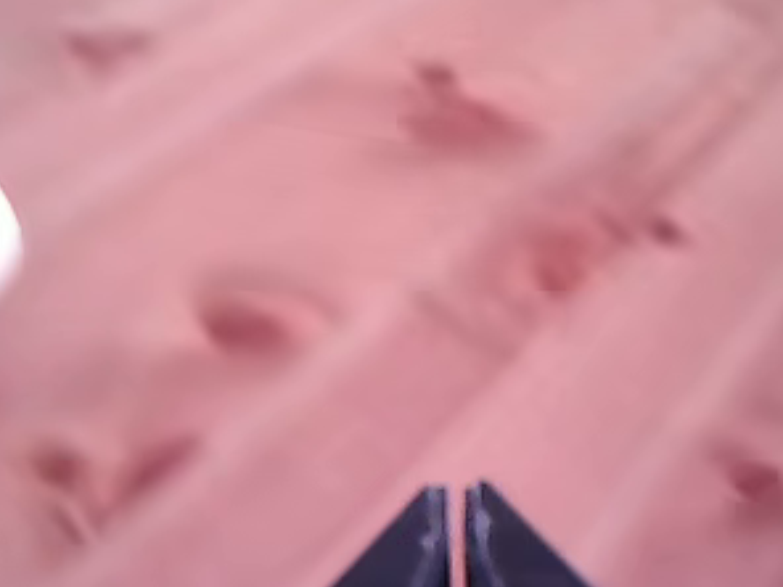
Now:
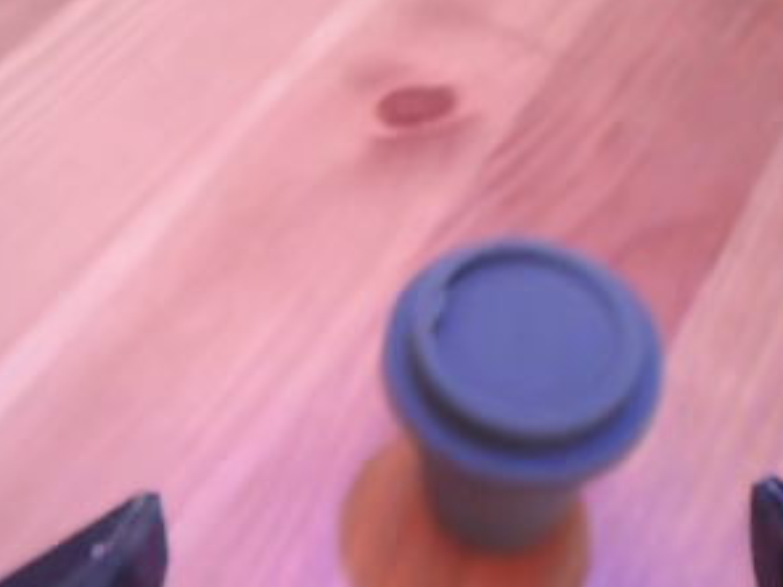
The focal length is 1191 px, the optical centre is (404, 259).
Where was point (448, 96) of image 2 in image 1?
[775, 473]
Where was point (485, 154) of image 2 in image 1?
out of view
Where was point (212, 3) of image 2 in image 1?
[605, 380]
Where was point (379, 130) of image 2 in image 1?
[731, 494]
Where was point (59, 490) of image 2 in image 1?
out of view
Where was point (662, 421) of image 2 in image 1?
out of view
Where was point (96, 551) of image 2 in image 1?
on the gripper
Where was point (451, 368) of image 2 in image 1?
out of view
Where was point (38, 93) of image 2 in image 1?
[499, 436]
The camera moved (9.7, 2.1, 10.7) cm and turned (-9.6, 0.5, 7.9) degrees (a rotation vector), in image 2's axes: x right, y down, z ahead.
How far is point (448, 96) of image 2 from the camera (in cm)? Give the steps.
Same point in image 1: (775, 473)
Lens distortion: small
Without the rotation = (775, 473) rotated by (9.6, -0.5, -7.9) degrees = (771, 220)
Shift in x = 771 - 448 = 323 px
Pixels from centre = 771 - 404 = 367 px
Depth = (focal length × move right - pixels from centre × move ahead) / shift = (1191 × 9.7 - 367 × 10.7) / 323 = (11552.7 - 3926.9) / 323 = 7625.8 / 323 = 23.6 cm
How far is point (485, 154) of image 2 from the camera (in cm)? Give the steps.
Same point in image 1: out of view, so can't triangulate
Depth ≈ 22.6 cm
